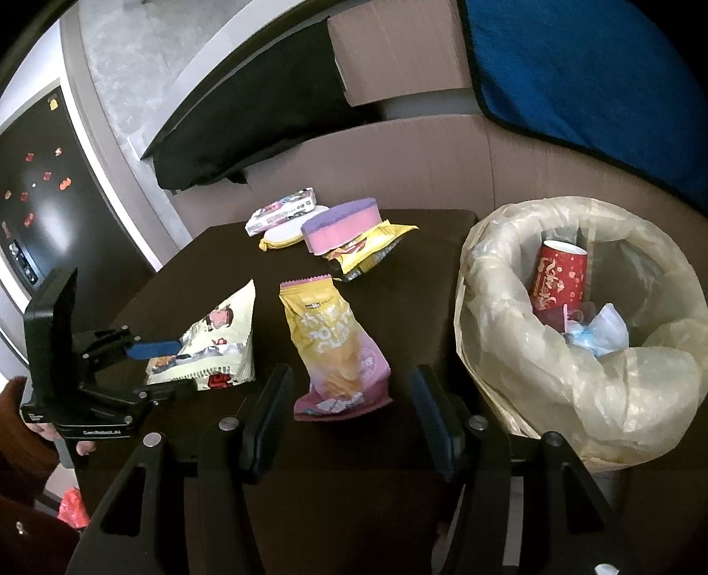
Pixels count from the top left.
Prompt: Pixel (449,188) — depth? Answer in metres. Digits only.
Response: 0.294

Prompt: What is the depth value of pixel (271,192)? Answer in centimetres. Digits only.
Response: 46.3

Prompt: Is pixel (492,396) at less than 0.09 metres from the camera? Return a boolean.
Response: false

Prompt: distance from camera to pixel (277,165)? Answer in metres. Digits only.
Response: 0.407

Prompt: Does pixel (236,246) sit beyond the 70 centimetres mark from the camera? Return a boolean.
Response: false

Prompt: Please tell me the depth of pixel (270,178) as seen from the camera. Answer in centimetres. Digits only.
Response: 43.8

